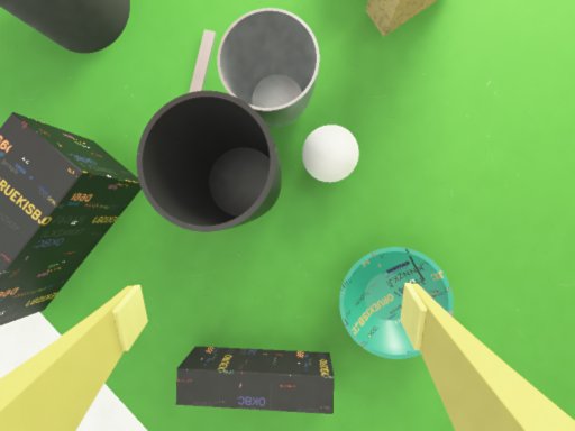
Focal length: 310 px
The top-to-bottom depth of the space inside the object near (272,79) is 6.7cm.
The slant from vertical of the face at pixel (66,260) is 0°.
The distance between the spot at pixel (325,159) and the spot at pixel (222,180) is 9.1cm.
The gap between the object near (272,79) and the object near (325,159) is 1.5cm.
